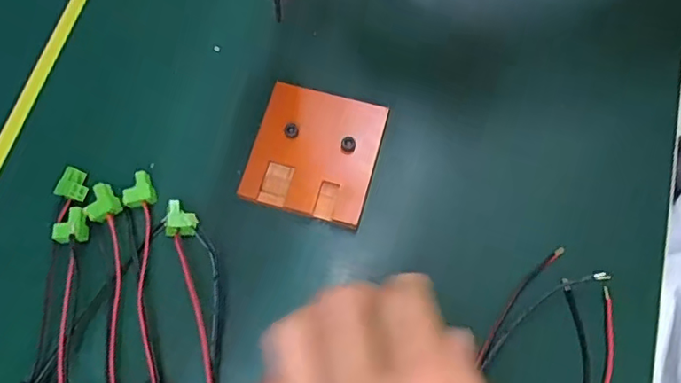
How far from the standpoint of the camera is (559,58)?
387 millimetres

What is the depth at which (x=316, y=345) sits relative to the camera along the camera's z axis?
0.674 feet

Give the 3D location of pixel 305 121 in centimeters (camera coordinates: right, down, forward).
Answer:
(-2.1, -4.2, 32.5)

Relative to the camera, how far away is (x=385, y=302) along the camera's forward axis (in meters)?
0.214

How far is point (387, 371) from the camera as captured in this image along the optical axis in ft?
0.618

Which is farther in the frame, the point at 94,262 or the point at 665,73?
the point at 665,73

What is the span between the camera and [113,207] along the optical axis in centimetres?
31.2

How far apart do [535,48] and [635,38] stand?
65 millimetres

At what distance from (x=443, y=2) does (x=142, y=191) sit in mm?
235

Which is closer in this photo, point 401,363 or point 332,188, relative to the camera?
point 401,363

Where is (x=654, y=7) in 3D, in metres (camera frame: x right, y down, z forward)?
(0.212, -0.124, 0.369)

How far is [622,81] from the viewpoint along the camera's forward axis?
38.6 cm

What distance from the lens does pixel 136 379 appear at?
287 millimetres

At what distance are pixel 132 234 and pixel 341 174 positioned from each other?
0.409ft

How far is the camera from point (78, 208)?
310 mm

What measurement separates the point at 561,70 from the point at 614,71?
0.034 meters

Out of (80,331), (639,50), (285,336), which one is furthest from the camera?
(639,50)

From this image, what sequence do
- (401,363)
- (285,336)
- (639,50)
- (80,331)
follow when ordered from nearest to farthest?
(401,363) < (285,336) < (80,331) < (639,50)

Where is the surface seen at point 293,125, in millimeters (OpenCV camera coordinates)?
(-27, -39, 321)

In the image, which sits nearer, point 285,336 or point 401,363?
point 401,363

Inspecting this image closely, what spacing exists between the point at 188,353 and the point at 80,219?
9.8 cm

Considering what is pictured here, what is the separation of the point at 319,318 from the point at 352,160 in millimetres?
125

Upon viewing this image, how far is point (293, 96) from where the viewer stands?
0.330 meters
